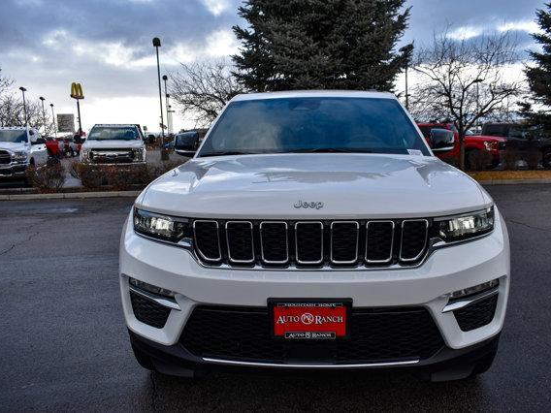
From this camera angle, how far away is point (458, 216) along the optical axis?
2266 millimetres

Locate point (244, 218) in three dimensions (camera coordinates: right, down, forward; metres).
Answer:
(-0.14, 0.05, 2.22)

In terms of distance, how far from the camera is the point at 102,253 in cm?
624

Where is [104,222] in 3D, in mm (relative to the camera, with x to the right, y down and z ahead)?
(-3003, 281, 8635)

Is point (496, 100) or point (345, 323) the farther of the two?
point (496, 100)

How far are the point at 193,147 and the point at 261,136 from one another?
2.82 ft

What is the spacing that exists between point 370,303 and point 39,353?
2433mm

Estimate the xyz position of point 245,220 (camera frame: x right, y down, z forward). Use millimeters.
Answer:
(-134, 64, 2225)

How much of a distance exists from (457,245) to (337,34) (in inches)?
593

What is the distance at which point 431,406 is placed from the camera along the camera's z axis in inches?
99.3

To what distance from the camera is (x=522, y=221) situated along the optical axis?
806 cm

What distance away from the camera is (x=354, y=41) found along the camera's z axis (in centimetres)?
1635

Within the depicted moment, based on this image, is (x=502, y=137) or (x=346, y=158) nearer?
(x=346, y=158)

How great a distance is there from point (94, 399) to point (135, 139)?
15142 mm

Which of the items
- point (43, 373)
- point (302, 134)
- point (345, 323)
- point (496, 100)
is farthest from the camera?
point (496, 100)

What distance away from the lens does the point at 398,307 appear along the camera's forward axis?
6.99 ft

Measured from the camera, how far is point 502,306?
2364 mm

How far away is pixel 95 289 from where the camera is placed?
4.73 m

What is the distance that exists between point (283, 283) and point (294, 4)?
15658 mm

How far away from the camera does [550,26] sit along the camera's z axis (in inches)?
808

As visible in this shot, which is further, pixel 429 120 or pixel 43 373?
pixel 429 120

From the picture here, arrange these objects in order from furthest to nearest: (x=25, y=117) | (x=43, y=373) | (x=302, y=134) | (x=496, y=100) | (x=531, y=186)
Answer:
(x=25, y=117) > (x=496, y=100) > (x=531, y=186) > (x=302, y=134) > (x=43, y=373)

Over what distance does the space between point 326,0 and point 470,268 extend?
50.1ft
